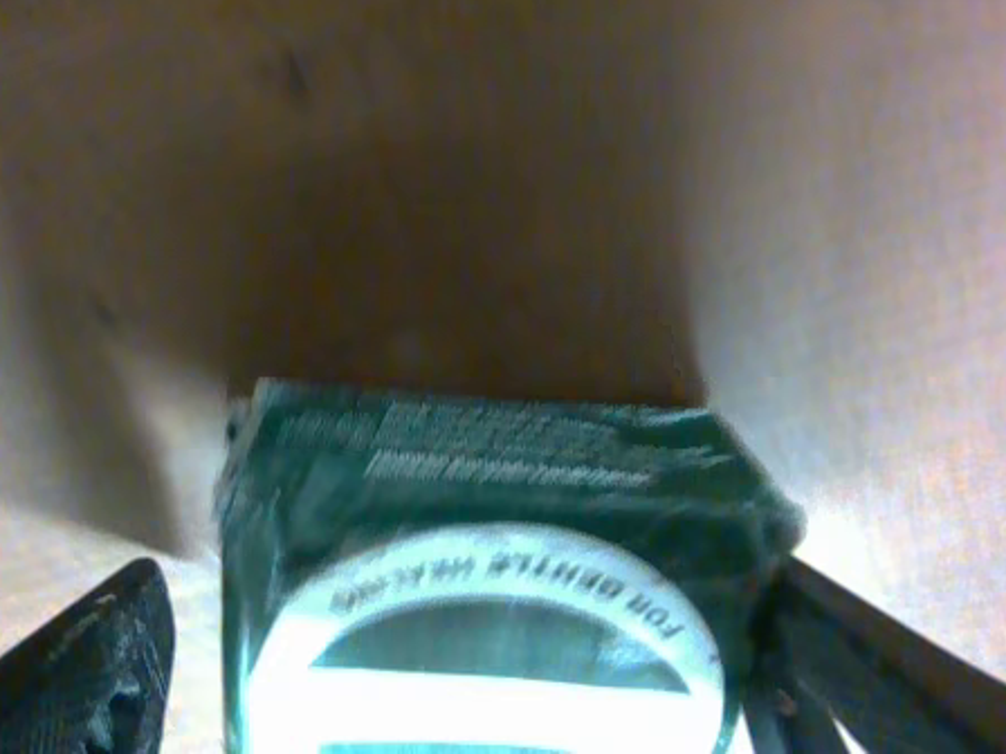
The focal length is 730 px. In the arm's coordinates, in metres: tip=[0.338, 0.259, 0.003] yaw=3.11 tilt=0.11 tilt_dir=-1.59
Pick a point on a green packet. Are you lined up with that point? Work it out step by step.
Green packet: at (506, 559)
Going straight down, the gripper lands at: (425, 614)
Offset right in the picture ≈ 0.009 m
Offset up in the picture ≈ 0.017 m
Picture right, in the arm's axes = (cos(yaw), sin(yaw)) = (cos(3.11), sin(3.11)) = (-1.000, 0.032)
Picture up, in the arm's axes = (-sin(yaw), cos(yaw)) = (-0.032, -1.000)
Move = offset right × picture right + offset up × picture up = 0.009 × (-1.000, 0.032) + 0.017 × (-0.032, -1.000) = (-0.010, -0.017) m
Target = tip + move = (0.338, 0.259) + (-0.010, -0.017) = (0.328, 0.242) m
Length of the move = √((-0.010)² + (-0.017)²) = 0.01972 m
Lined up (within 0.02 m)? 0.01972 < 0.02, so yes
